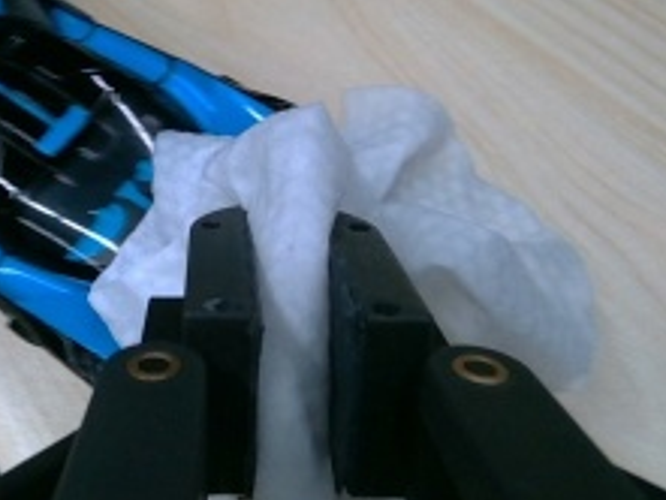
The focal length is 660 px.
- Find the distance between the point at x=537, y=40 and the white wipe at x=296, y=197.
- Roughly 0.104 meters.
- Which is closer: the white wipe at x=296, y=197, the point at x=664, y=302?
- The white wipe at x=296, y=197.
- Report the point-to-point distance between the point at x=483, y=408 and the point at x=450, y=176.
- Roughly 0.065 meters.
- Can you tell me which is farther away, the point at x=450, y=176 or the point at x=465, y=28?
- The point at x=465, y=28.
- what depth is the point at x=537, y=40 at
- Roughly 0.169 meters.
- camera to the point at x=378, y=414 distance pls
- Roughly 0.074 meters.
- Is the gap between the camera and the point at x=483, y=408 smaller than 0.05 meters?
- No.
